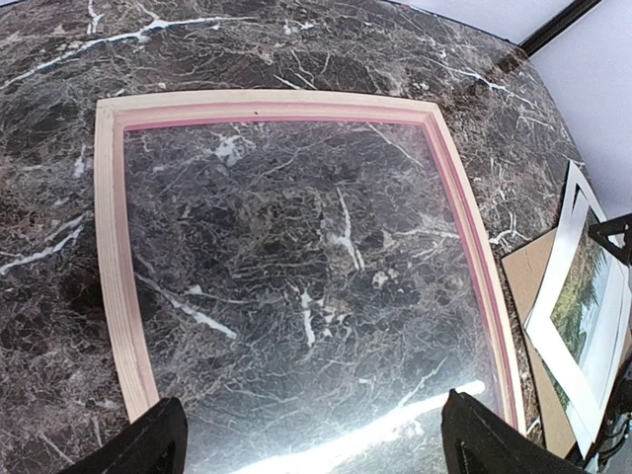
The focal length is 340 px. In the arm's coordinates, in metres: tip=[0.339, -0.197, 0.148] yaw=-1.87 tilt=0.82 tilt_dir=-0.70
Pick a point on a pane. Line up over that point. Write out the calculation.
Pane: at (308, 296)
Spot straight below the gripper: (237, 379)
Error right in the image ≈ 0.051 m
Error up in the image ≈ 0.060 m
Image right, in the arm's axes = (cos(yaw), sin(yaw)) = (cos(-1.87), sin(-1.87)) = (-0.295, -0.956)
Image up, in the arm's axes = (-sin(yaw), cos(yaw)) = (0.956, -0.295)
Move = error right × image right + error up × image up = 0.051 × (-0.295, -0.956) + 0.060 × (0.956, -0.295) = (0.042, -0.066) m
Target = tip + move = (0.339, -0.197) + (0.042, -0.066) = (0.381, -0.263) m
Length of the move = √(0.042² + (-0.066)²) = 0.078 m
Already lined up (within 0.02 m)? 0.078 ≥ 0.02, so no
